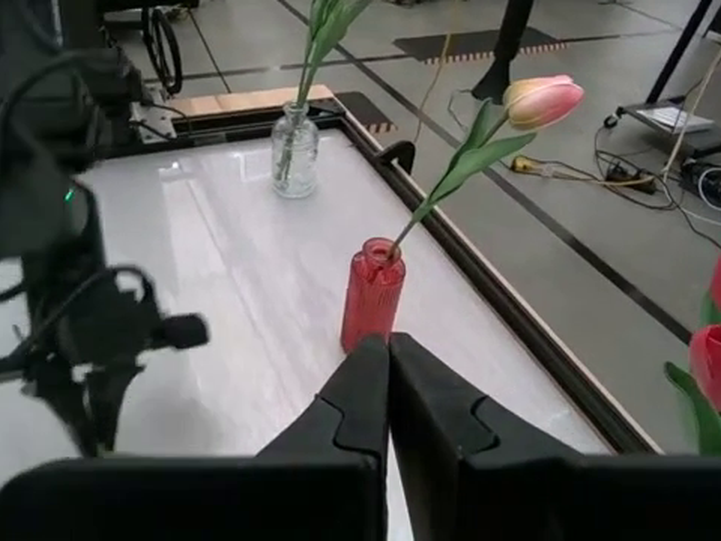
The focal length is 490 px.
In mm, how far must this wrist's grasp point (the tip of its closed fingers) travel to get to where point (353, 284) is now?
348

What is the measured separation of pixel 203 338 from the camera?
1.283 ft

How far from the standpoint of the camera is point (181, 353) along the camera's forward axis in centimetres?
49.4

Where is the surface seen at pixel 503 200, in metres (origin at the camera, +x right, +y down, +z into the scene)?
(0.700, -0.342, 2.408)

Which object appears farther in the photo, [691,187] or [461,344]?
[691,187]

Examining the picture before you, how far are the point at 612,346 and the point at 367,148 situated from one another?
1.394 metres

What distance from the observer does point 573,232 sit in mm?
2277

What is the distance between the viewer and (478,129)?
344mm

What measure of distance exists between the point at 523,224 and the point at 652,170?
38.98 inches

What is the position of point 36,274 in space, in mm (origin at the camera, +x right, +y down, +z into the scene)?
(-219, 3, 317)

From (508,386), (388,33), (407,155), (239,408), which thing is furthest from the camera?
(388,33)

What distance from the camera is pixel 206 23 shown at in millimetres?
3877

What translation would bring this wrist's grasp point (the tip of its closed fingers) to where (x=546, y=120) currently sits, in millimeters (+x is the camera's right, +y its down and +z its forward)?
(111, -112, 200)

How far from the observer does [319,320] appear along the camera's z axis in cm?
54.8

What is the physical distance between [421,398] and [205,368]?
1.471 feet

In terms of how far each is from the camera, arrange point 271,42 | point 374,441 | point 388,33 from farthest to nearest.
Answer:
point 388,33 → point 271,42 → point 374,441

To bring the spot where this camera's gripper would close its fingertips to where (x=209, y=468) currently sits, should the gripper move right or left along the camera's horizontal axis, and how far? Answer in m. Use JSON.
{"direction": "left", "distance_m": 0.017}

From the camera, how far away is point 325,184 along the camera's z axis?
2.483ft

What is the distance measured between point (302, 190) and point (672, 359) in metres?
1.648

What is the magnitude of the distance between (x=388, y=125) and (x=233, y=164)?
2.199 meters

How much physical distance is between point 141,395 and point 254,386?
10.6cm

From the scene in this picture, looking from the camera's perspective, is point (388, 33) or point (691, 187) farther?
point (388, 33)

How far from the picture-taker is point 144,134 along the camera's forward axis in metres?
0.774

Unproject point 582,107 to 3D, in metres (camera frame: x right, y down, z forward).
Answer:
(1.456, -1.074, 3.241)

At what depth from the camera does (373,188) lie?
76.0cm

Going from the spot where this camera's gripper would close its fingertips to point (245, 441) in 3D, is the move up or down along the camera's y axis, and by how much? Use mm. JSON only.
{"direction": "down", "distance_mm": 135}

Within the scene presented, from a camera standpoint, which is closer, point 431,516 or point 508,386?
point 431,516
